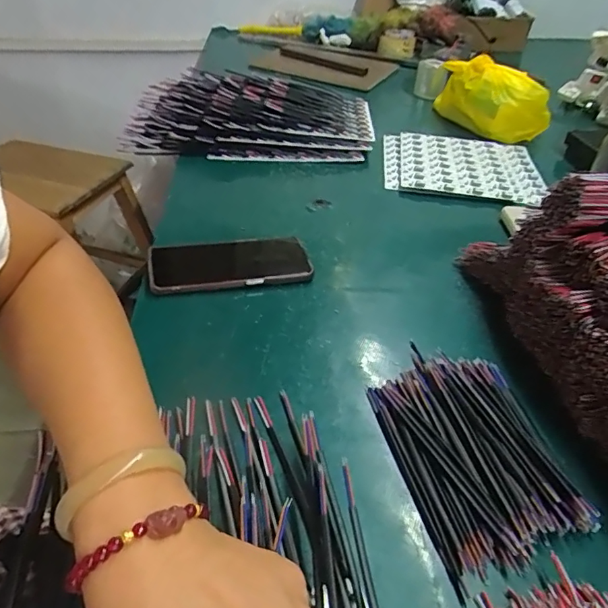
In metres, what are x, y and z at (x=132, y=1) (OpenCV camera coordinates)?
(-0.473, -0.834, 1.307)

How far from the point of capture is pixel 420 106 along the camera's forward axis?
952 millimetres

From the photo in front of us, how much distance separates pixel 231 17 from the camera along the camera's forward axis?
127.3 centimetres

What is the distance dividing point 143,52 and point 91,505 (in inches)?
57.68

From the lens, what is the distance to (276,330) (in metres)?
0.44

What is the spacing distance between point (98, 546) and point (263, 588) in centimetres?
7.0

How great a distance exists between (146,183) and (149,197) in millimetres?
43

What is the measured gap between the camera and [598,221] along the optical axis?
0.37 metres

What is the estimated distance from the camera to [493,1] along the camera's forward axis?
1.18 m

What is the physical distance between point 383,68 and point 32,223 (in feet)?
3.35

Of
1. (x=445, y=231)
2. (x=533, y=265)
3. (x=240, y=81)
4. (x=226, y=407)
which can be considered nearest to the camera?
(x=226, y=407)

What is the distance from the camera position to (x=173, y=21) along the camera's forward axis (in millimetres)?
1317

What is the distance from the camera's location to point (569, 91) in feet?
2.93

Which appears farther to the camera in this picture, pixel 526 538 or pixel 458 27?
pixel 458 27

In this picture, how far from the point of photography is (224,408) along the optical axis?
0.36 m

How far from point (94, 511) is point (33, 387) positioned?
0.10 m

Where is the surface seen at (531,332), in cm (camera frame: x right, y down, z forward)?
(20.7, 2.6, 43.2)

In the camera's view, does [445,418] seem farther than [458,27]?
No

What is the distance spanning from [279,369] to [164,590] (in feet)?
0.73

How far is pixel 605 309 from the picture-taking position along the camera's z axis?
34.6cm

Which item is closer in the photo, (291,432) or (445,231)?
(291,432)

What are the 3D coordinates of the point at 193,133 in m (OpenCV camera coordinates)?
(-0.167, -0.257, 0.716)

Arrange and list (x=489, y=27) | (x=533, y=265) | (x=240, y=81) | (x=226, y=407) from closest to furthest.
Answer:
1. (x=226, y=407)
2. (x=533, y=265)
3. (x=240, y=81)
4. (x=489, y=27)
